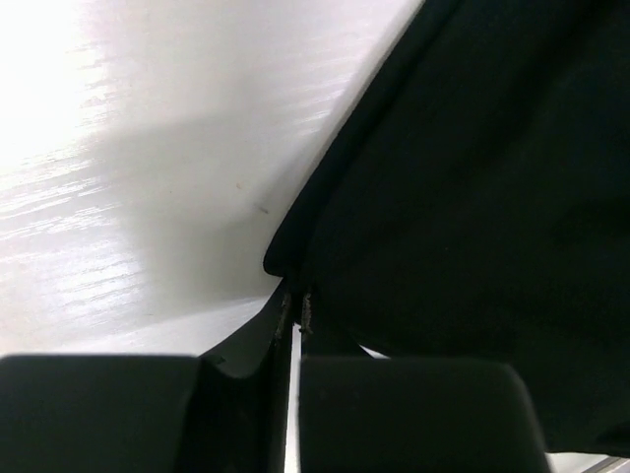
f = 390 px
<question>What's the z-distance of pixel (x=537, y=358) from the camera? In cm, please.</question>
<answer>21.1 cm</answer>
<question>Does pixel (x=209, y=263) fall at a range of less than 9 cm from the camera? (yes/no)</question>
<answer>no</answer>
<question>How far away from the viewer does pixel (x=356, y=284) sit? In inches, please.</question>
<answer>6.2 in</answer>
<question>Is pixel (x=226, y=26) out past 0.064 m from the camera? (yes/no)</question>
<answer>yes</answer>
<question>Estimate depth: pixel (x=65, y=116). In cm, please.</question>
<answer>10.1 cm</answer>
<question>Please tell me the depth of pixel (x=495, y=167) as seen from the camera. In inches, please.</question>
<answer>5.7 in</answer>
